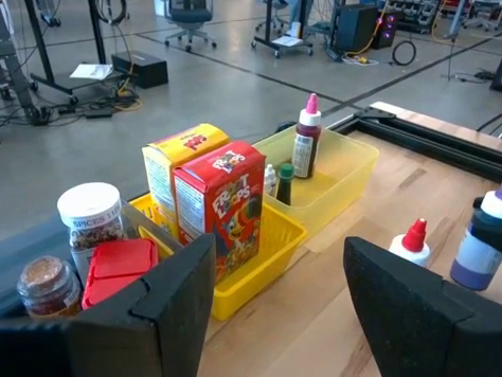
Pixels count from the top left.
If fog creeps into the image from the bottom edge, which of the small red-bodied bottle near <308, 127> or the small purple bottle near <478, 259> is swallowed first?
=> the small purple bottle
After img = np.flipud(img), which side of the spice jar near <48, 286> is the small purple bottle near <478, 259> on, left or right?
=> right
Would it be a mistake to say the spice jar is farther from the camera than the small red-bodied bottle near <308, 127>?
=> yes
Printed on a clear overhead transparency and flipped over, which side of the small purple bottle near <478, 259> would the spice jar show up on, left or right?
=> right
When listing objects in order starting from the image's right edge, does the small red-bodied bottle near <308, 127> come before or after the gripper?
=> before
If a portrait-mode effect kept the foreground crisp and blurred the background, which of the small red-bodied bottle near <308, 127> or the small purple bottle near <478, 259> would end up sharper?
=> the small purple bottle
